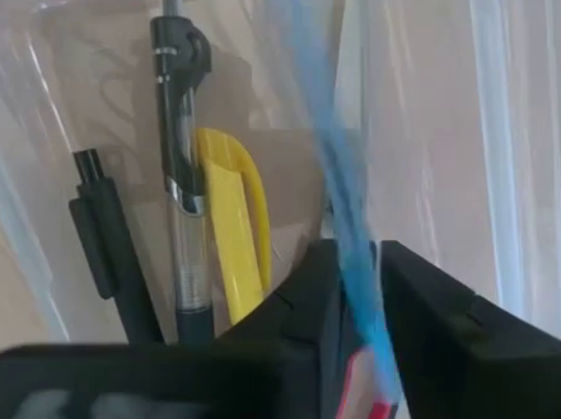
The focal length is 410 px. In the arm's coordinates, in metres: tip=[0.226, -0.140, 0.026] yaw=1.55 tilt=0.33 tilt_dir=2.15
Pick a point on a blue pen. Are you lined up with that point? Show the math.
Blue pen: at (332, 194)
Going straight down, the gripper lands at: (314, 230)
Offset right in the picture ≈ 0.007 m
Offset up in the picture ≈ 0.013 m
Picture right, in the arm's axes = (cos(yaw), sin(yaw)) = (cos(1.55), sin(1.55)) = (0.021, 1.000)
Picture up, in the arm's axes = (-sin(yaw), cos(yaw)) = (-1.000, 0.021)
Move = offset right × picture right + offset up × picture up = 0.007 × (0.021, 1.000) + 0.013 × (-1.000, 0.021) = (-0.013, 0.007) m
New position = tip + move = (0.226, -0.140) + (-0.013, 0.007) = (0.213, -0.133) m
Length of the move = √((-0.013)² + 0.007²) = 0.015 m
Lined up (within 0.02 m)? 0.015 < 0.02, so yes
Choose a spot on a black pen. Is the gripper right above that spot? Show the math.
Black pen: at (176, 156)
Going straight down, the gripper lands at: (314, 230)
Offset right in the picture ≈ -0.044 m
Offset up in the picture ≈ 0.027 m
Picture right, in the arm's axes = (cos(yaw), sin(yaw)) = (cos(1.55), sin(1.55)) = (0.021, 1.000)
Picture up, in the arm's axes = (-sin(yaw), cos(yaw)) = (-1.000, 0.021)
Move = offset right × picture right + offset up × picture up = -0.044 × (0.021, 1.000) + 0.027 × (-1.000, 0.021) = (-0.028, -0.043) m
New position = tip + move = (0.226, -0.140) + (-0.028, -0.043) = (0.198, -0.183) m
Length of the move = √((-0.028)² + (-0.043)²) = 0.051 m
Lined up (within 0.02 m)? 0.051 ≥ 0.02, so no
